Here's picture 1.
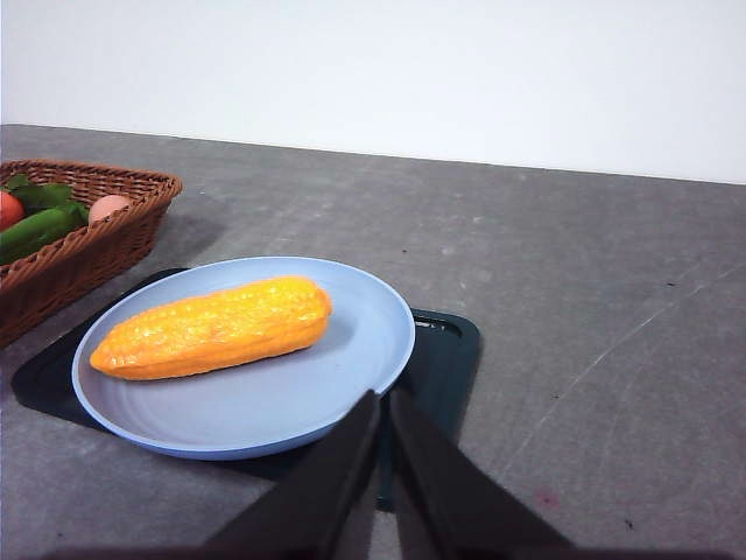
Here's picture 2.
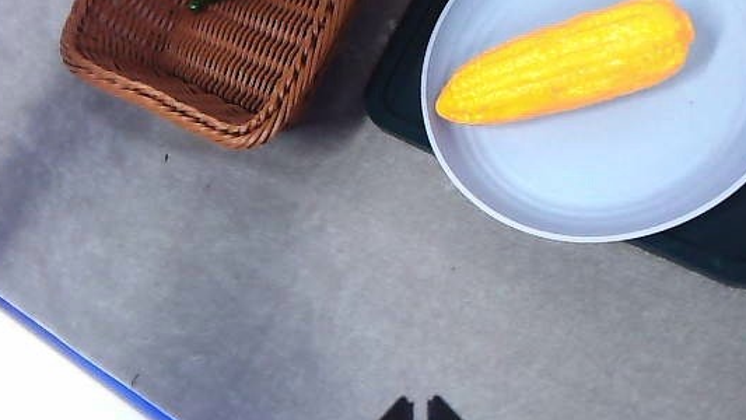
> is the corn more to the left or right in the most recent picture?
Right.
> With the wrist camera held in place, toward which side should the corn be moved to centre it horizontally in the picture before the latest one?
Right.
